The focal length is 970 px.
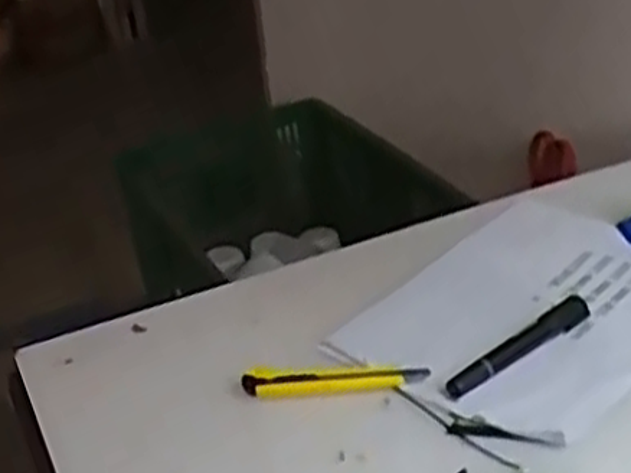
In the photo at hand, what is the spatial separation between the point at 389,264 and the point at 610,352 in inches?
8.05

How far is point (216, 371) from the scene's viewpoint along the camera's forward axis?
70.1 centimetres

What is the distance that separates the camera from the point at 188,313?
783 millimetres

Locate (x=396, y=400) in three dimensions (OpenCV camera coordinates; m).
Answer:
(0.057, 0.115, 0.672)

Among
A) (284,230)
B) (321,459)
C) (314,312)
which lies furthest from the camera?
(284,230)

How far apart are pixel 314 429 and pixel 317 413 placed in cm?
1.8

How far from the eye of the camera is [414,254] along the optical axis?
2.759 ft

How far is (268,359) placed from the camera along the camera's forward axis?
715mm

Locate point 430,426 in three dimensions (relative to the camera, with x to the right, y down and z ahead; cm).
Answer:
(7.7, 12.8, 64.5)

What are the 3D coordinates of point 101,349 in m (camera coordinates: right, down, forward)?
(-0.166, 0.088, 0.748)

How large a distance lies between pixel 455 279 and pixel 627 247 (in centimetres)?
15.4

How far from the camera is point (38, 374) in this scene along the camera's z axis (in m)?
0.733

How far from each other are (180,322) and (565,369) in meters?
0.300

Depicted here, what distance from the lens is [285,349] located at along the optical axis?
72.5cm

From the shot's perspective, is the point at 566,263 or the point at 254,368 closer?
the point at 254,368

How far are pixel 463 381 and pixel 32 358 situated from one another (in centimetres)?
32.9

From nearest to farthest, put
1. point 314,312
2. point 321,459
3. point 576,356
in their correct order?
point 321,459
point 576,356
point 314,312

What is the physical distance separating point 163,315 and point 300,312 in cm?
11.4

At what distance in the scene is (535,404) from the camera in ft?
2.162

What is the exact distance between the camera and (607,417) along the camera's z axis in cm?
63.1

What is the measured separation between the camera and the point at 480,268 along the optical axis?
807 mm

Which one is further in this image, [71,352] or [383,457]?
[71,352]

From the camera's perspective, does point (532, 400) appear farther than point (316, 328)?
No
